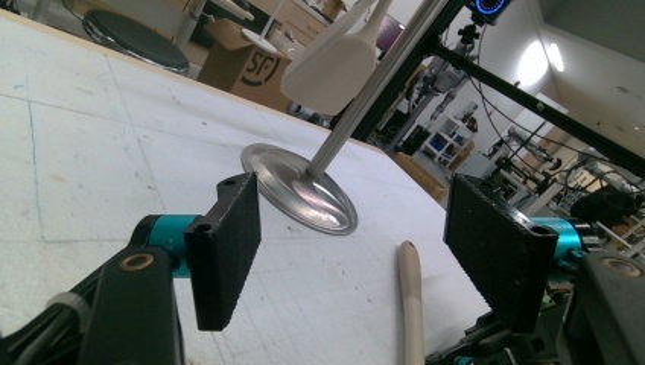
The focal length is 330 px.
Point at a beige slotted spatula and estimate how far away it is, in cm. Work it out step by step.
Pixel: (326, 78)
Opposite edges: (300, 102), (381, 21)
Apparent span = sqrt((381 - 300)^2 + (102 - 21)^2) = 115 px
Actual span: about 11.7 cm
Distance = focal length * actual span / apparent span = 330 * 11.7 / 115 = 33.6 cm
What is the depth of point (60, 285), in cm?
14.2
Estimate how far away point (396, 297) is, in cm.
29.8
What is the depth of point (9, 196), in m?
0.16
